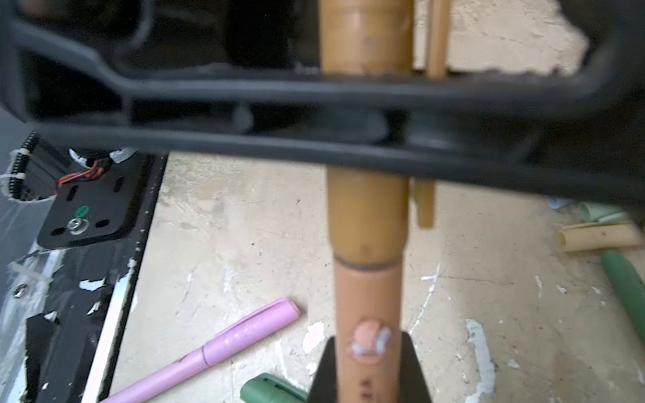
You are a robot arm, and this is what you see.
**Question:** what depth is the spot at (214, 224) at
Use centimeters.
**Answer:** 28.4 centimeters.

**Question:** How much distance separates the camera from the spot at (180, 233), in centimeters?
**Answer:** 28.6 centimeters.

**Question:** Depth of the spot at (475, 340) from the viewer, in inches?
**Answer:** 8.0 inches.

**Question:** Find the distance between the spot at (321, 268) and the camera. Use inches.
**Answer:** 9.7 inches.

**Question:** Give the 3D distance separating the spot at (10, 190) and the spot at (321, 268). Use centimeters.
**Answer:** 29.8 centimeters.

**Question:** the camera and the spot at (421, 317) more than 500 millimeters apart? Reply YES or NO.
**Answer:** NO.

